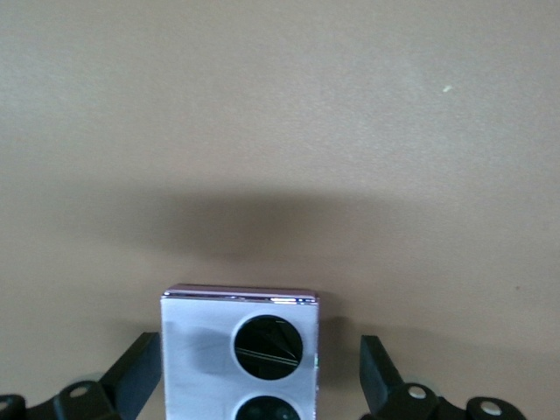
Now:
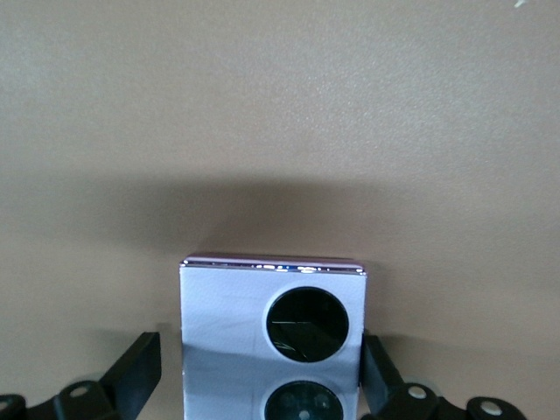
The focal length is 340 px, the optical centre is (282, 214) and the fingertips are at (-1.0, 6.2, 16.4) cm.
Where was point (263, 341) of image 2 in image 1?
[231, 362]
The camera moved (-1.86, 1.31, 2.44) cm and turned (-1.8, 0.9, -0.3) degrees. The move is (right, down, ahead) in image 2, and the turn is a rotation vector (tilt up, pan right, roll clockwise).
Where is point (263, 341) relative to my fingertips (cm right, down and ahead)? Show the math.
In image 1: (231, 362)
Lens distortion: small
With the camera's turn undone = (231, 362) rotated by (1.8, -0.9, 0.3) degrees = (225, 350)
Disparity in x = 225 - 263 = -38 px
Pixels from centre = 225 - 282 = -57 px
Depth = (focal length × move right - pixels from centre × move ahead) / disparity = (340 × (-1.86) - (-57) × 2.44) / (-38) = (-632.4 - (-139.08)) / (-38) = -493.32 / (-38) = 13.0 cm
Right of the camera = (x - centre x) × depth / focal length = (263 - 282) × 13.0 / 340 = -0.7 cm
Down from the camera = (y - centre y) × depth / focal length = (341 - 214) × 13.0 / 340 = 4.9 cm
Offset = (right, down, depth) - fingertips = (-0.7, 4.9, 13.0) - (-1.0, 6.2, 16.4) = (0.3, -1.3, -3.4) cm
If I closed now, would that point be between the fingertips? maybe
